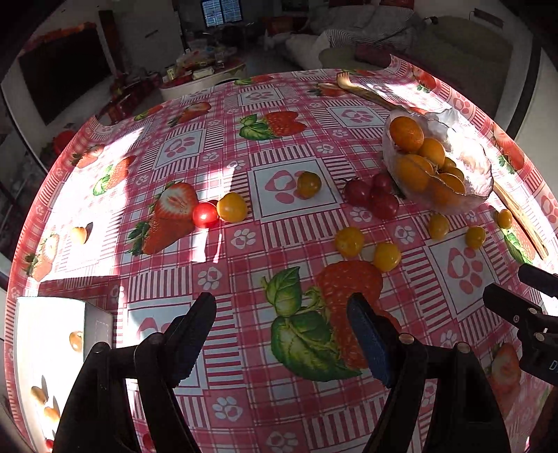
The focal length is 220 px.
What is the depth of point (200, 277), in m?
0.151
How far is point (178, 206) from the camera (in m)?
0.191
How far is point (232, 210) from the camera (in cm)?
16.1
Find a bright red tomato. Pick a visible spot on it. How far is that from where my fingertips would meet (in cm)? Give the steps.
Where the fingertips would meet: at (280, 294), depth ≈ 13.1 cm
Bright red tomato: at (205, 215), depth ≈ 16.2 cm
Forward = object depth − fingertip depth = 16.2 − 13.1 = 3.1 cm
Right of the fingertips ≈ -6.0 cm
Down from the fingertips ≈ -5.3 cm
Straight-line distance = √(forward² + right² + down²) = √(3.1² + (-6.0)² + (-5.3)²) = 8.6 cm
